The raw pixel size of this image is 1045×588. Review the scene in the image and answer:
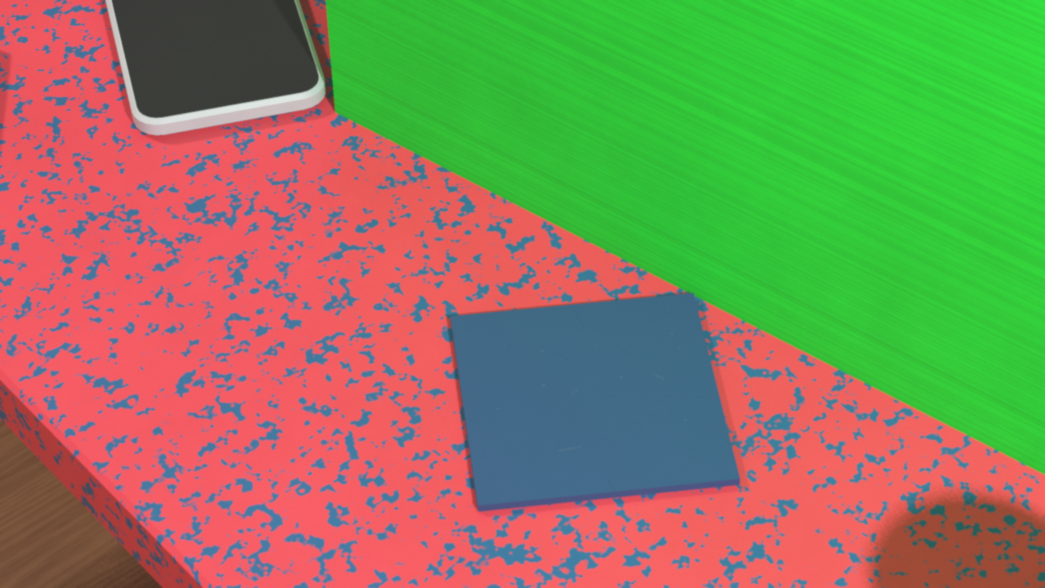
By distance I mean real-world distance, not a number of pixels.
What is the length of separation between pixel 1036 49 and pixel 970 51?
0.070 feet

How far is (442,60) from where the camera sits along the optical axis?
2.632 ft

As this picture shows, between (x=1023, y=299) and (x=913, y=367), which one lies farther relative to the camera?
(x=913, y=367)

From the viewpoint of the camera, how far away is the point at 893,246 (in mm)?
716

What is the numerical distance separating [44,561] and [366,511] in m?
0.82

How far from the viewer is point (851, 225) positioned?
2.370 ft

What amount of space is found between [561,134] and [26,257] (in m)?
0.19

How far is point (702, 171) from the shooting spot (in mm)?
751

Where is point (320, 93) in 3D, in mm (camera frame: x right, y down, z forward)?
(-75, -74, 860)

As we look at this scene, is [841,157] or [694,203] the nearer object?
[841,157]

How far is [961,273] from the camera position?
705mm

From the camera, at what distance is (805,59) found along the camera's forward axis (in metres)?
0.69

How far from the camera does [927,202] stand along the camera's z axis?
69.6 centimetres

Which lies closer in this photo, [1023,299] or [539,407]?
[1023,299]

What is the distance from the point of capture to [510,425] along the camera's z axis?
29.41 inches

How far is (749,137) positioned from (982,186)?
8.2 centimetres

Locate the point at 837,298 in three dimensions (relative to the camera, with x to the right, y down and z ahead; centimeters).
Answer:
(10.1, 0.1, 74.7)

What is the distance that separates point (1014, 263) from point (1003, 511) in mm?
85

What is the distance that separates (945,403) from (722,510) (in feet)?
0.27

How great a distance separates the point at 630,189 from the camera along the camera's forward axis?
30.69 inches

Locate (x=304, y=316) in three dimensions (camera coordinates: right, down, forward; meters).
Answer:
(-0.073, 0.008, 0.787)
